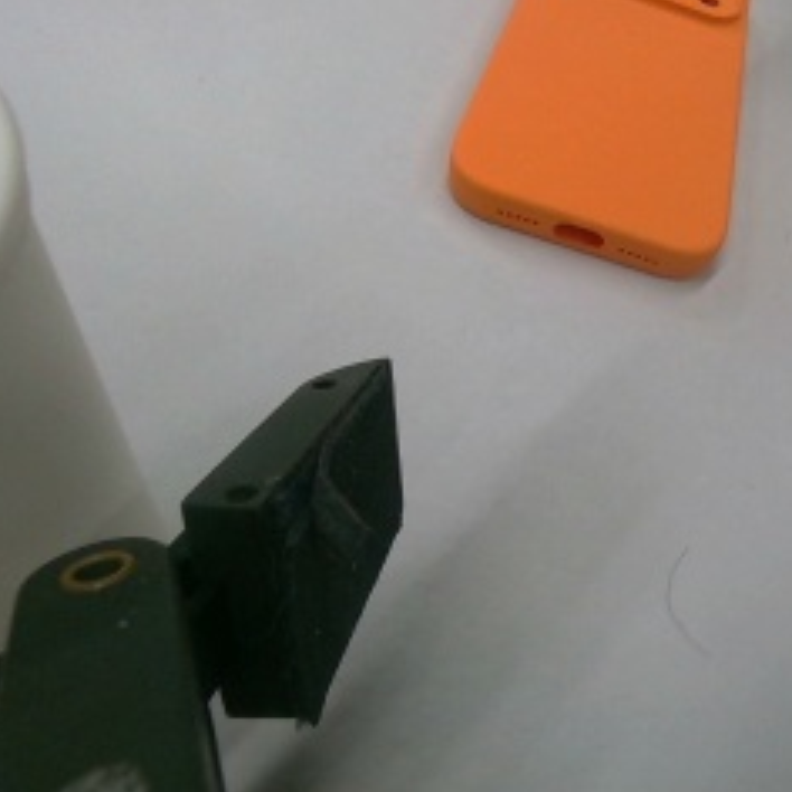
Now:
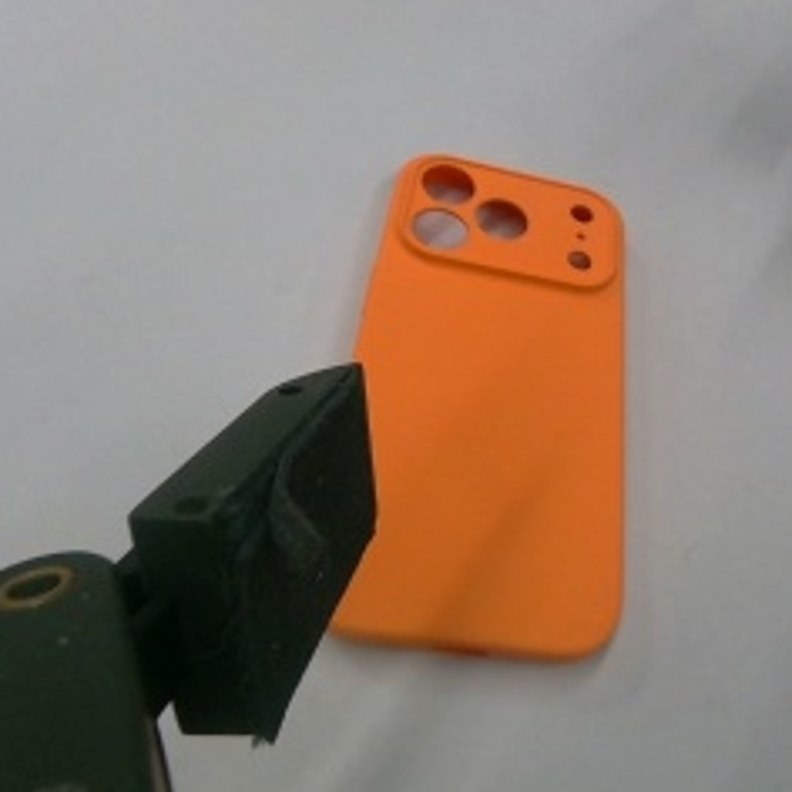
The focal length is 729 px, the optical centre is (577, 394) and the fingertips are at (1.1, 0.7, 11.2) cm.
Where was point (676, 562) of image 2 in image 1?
[777, 237]
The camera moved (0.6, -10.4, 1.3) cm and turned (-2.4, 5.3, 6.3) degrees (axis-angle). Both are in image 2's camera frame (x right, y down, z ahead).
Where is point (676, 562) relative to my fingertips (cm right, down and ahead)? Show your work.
Same point in image 1: (777, 237)
Lens distortion: small
Corrected for the turn = (777, 237) rotated by (2.4, -5.3, -6.3) degrees = (688, 191)
Shift in y = 191 - 562 = -371 px
Pixels from centre = 191 - 394 = -203 px
Depth = (focal length * move down - pixels from centre * move ahead) / shift = (729 * (-10.4) - (-203) * 1.3) / (-371) = (-7581.6 - (-263.9)) / (-371) = -7317.7 / (-371) = 19.7 cm
Right of the camera = (x - centre x) * depth / focal length = (676 - 577) * 19.7 / 729 = 2.7 cm
Down from the camera = (y - centre y) * depth / focal length = (562 - 394) * 19.7 / 729 = 4.5 cm
From the fingertips = (right, down, depth) - fingertips = (2.7, 4.5, 19.7) - (1.1, 0.7, 11.2) = (1.6, 3.8, 8.5) cm
Between the fingers? no
